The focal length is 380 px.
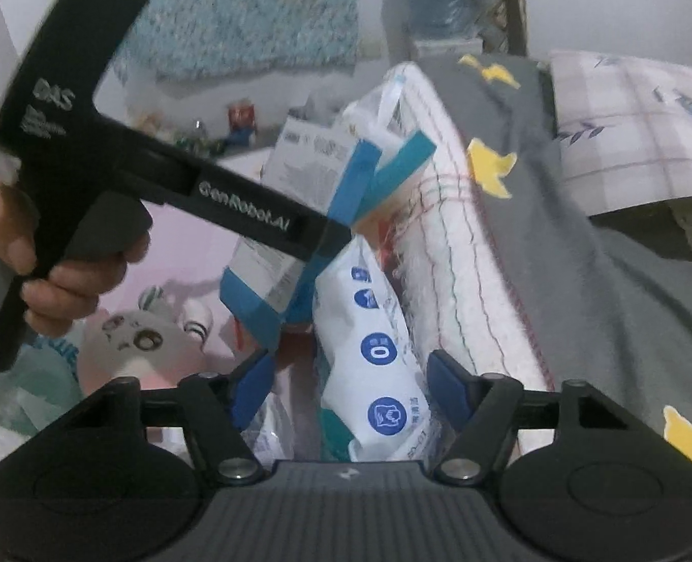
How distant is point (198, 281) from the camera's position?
0.34 meters

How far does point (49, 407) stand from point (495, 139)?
1.329ft

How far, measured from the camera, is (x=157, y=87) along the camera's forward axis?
1.42 meters

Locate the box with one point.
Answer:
[308,161]

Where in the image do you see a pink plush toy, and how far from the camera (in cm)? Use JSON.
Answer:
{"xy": [139, 343], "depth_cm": 20.9}

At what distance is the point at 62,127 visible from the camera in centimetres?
10.2

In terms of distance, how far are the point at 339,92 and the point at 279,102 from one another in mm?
273

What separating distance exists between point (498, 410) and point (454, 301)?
0.10 m

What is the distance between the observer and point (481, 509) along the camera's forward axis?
48mm

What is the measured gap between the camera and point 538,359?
15.3cm

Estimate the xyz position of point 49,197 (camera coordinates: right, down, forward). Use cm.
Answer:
(-11.6, -3.3, 11.3)

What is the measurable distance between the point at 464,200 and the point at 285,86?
1.56 m

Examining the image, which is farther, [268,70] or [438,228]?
[268,70]

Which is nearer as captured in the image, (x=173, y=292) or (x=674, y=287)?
(x=674, y=287)

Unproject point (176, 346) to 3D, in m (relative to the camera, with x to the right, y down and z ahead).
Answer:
(-0.107, 0.041, 0.221)

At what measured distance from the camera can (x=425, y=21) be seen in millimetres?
1198

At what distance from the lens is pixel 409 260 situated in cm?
20.5

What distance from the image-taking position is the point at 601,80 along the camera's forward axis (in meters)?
0.31

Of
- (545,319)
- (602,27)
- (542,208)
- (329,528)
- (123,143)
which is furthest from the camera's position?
(602,27)
